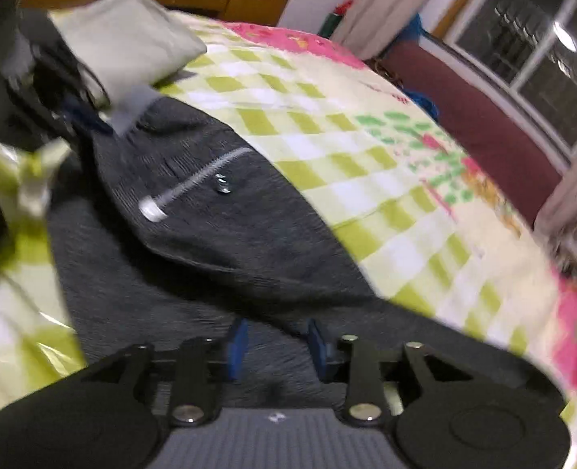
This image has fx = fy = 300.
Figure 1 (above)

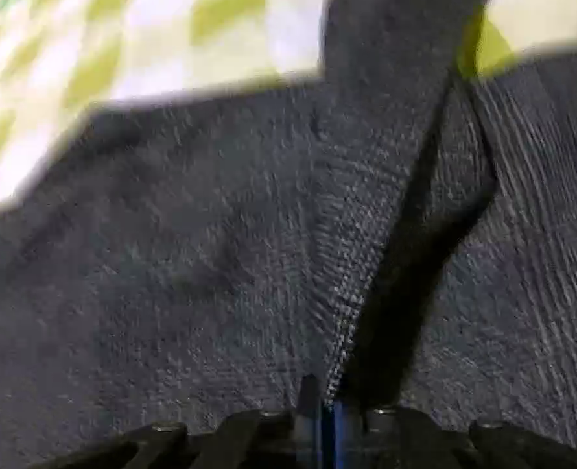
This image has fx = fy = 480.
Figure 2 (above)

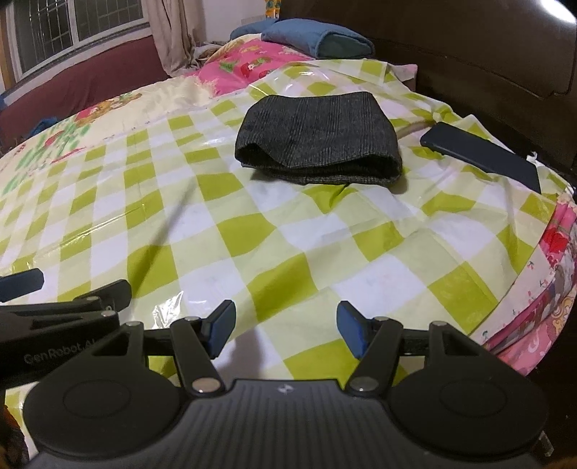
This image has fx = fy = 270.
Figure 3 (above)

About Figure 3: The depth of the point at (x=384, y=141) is 30.4 centimeters.
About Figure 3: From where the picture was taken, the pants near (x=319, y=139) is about 36.2 centimeters away.
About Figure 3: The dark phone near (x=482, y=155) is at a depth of 35.9 centimeters.
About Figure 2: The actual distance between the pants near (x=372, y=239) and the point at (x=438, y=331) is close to 3.5 centimeters.
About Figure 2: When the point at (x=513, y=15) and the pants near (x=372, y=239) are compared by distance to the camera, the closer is the pants near (x=372, y=239).
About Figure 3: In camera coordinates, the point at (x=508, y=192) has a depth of 25.3 centimeters.
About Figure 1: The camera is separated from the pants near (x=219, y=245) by 21.1 centimeters.
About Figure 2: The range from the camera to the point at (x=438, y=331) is 13.7 centimeters.
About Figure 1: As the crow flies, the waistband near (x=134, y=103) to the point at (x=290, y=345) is 26.3 centimeters.
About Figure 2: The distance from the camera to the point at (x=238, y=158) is 19.2 centimeters.
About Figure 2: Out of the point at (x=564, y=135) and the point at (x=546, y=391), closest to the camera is the point at (x=546, y=391).
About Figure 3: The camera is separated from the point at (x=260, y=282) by 20.2 centimeters.
